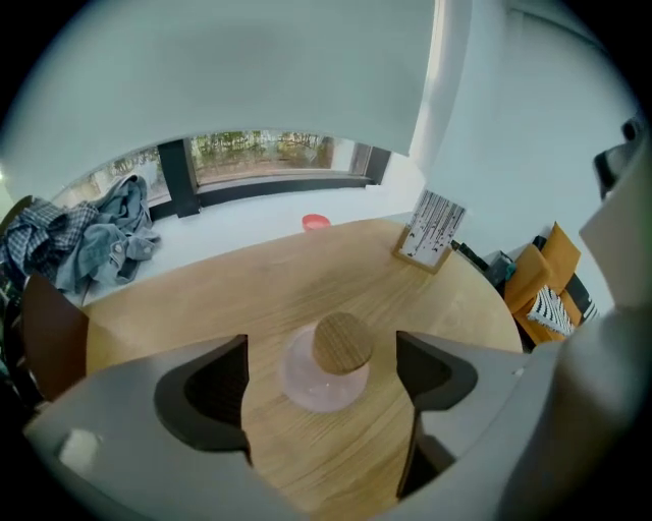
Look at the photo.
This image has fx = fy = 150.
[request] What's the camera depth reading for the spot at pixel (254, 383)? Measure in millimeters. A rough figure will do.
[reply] 120 mm
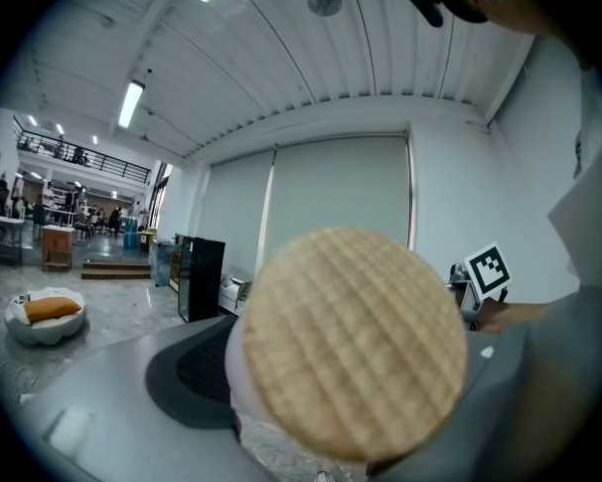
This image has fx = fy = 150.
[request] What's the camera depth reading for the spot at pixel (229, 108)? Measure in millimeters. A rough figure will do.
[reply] 1629 mm
